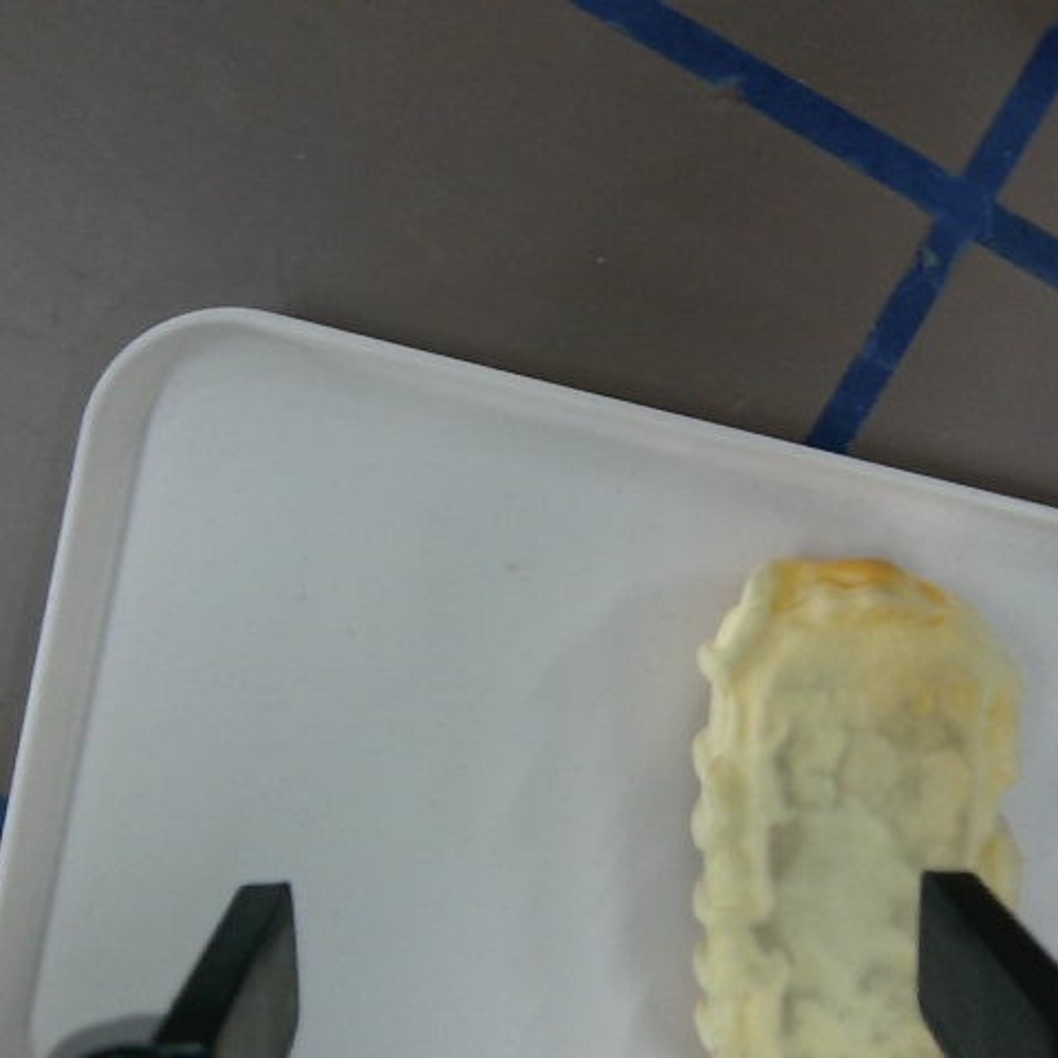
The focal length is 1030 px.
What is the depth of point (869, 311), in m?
0.237
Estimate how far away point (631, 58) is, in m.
0.229
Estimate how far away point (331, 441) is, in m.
0.239
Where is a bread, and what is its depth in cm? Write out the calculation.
Position in the image: (856, 750)
Endpoints: (697, 808), (999, 808)
Size in the image = 999 - 697 = 302 px
Physical size ~ 6.4 cm
Depth = focal length * physical size / size in the image = 1030 * 6.4 / 302 = 21.8 cm
